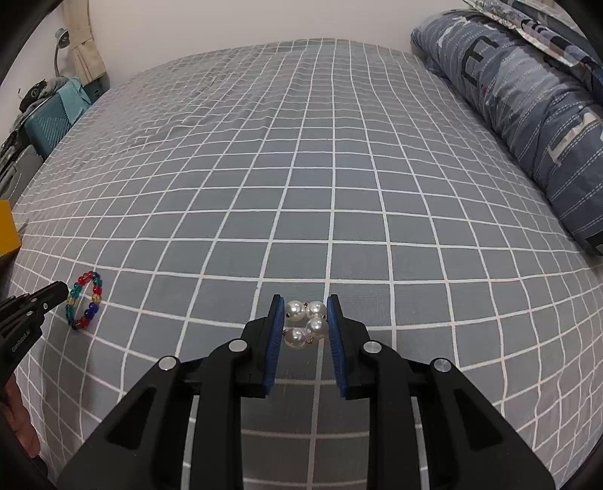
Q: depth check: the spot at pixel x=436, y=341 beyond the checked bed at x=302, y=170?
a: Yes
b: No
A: b: No
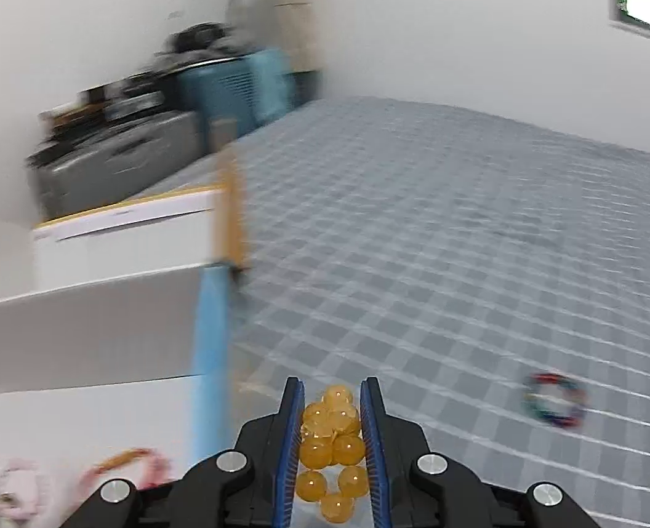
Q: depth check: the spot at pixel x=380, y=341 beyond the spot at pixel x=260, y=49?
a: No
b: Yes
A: a: No
